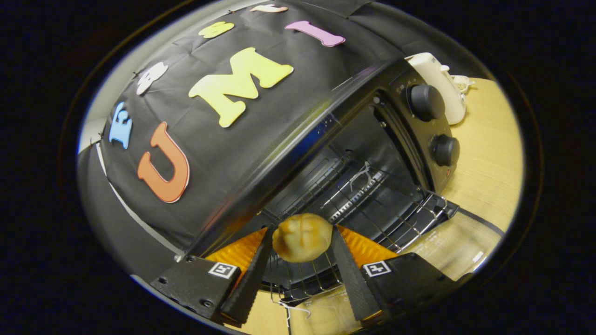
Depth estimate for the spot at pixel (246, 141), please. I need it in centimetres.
It's about 46.0 cm away.
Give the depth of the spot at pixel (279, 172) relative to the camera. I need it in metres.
0.085 m.
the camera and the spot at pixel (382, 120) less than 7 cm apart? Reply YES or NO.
NO
